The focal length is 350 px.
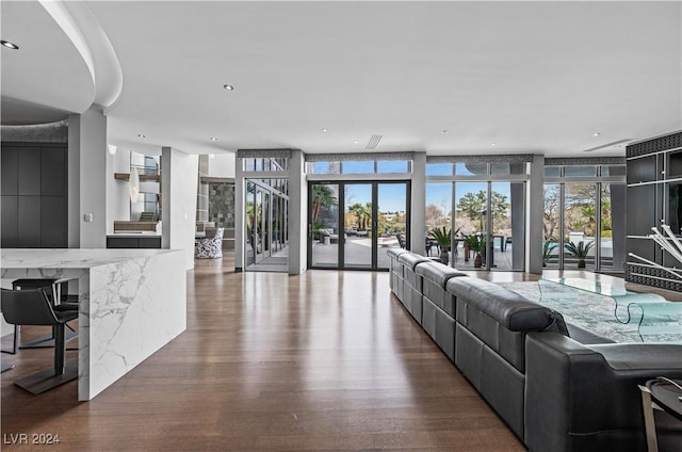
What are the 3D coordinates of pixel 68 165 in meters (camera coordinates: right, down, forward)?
(-3.80, -0.84, 4.89)

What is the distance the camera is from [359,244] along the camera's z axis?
26.2 feet

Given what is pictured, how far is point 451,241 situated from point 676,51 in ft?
17.5

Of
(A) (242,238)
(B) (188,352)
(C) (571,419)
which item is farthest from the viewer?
(A) (242,238)

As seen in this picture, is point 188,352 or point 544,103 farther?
point 544,103

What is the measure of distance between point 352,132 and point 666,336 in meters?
4.67

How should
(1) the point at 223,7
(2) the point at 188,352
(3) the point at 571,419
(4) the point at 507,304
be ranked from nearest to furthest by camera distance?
(3) the point at 571,419 < (4) the point at 507,304 < (1) the point at 223,7 < (2) the point at 188,352

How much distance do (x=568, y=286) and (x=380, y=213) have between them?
14.1 ft

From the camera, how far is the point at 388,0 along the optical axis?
7.94 ft

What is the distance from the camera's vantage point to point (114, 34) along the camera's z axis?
2861 millimetres

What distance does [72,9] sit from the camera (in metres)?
2.67

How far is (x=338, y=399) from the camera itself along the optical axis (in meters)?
2.24

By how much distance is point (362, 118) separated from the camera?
5.16 metres

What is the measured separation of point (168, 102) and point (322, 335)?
11.7 ft

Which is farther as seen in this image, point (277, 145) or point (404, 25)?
point (277, 145)

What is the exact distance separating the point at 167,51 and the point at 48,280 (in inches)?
92.5

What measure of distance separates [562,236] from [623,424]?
7.87 metres

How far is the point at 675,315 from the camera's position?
3000 millimetres

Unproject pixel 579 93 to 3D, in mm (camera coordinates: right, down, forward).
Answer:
(2812, -1566, 4133)

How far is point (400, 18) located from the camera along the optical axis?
2.62 m

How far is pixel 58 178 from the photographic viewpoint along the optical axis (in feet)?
16.4

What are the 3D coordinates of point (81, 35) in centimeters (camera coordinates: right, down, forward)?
(-222, -163, 299)

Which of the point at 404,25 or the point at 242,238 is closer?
the point at 404,25
